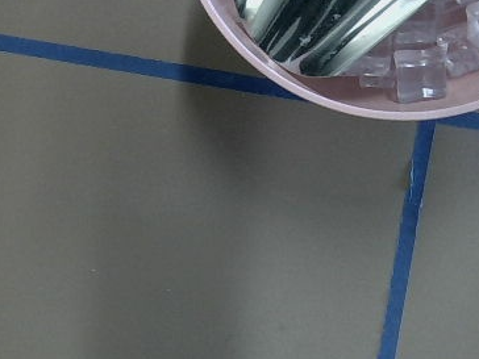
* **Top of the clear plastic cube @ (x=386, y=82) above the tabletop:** 4.5 centimetres
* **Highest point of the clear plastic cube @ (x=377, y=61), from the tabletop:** 4.8 centimetres
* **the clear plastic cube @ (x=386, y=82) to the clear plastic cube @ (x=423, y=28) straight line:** 3.3 centimetres
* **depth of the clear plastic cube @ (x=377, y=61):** 31.4 centimetres
